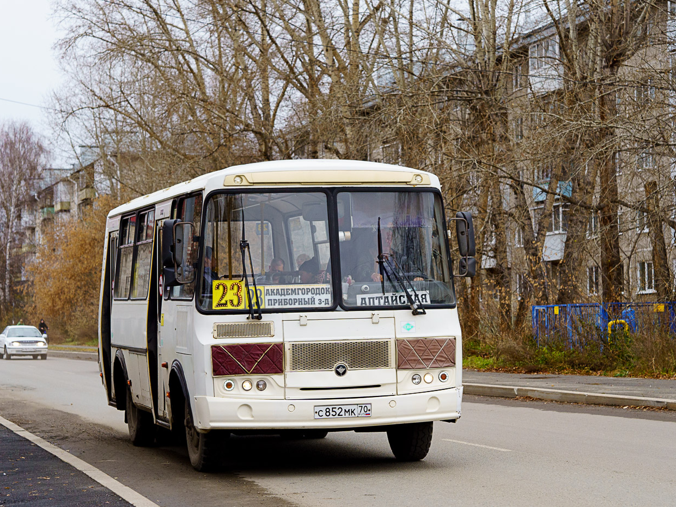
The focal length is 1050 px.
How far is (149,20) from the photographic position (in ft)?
109

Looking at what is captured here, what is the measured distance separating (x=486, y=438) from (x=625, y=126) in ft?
29.5

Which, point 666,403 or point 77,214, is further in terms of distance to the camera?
point 77,214

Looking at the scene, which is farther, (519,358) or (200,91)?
(200,91)

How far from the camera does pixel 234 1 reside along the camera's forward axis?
30310mm

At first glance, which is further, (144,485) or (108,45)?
(108,45)

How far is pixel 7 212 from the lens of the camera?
7413 centimetres

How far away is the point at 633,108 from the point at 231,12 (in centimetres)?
1396

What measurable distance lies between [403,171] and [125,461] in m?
4.22

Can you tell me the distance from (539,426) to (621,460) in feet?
11.7

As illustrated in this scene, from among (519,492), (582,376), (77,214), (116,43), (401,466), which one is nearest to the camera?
(519,492)

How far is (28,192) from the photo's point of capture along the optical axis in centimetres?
7435

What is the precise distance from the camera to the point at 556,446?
1124 cm

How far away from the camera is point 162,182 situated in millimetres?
34367

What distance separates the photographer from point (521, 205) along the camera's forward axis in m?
24.9

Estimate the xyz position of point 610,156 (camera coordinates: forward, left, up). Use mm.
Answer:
(19789, -5125, 1822)

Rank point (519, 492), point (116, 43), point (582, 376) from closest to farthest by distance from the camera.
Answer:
point (519, 492) → point (582, 376) → point (116, 43)

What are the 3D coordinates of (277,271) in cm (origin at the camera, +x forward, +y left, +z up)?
(958, 55, -16)

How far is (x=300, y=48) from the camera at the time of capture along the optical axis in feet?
97.7

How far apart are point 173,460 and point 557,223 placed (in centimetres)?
1989

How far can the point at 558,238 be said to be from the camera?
146 feet

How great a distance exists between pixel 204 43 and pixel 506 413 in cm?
1945

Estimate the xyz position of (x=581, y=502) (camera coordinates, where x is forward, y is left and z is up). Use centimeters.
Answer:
(765, -177, -181)
